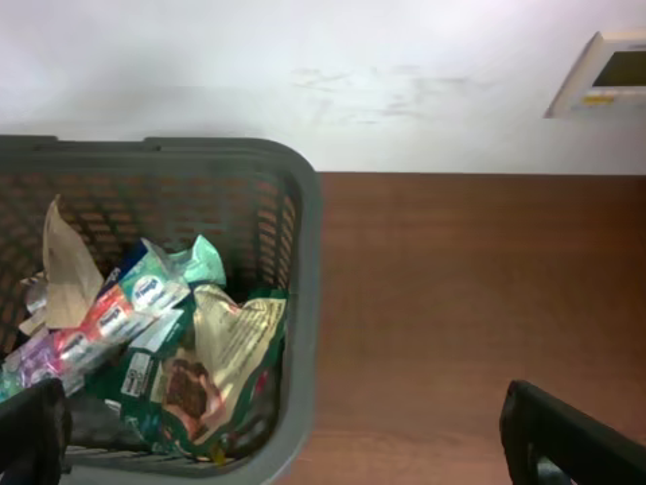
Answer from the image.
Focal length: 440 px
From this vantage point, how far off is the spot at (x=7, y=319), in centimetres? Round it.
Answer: approx. 52cm
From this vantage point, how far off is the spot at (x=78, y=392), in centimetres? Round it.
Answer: approx. 53cm
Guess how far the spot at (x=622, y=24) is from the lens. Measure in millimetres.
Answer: approx. 532mm
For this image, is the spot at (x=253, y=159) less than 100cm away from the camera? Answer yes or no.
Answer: yes
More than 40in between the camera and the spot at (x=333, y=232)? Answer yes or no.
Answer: no
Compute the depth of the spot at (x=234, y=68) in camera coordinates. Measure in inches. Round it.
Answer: approx. 22in
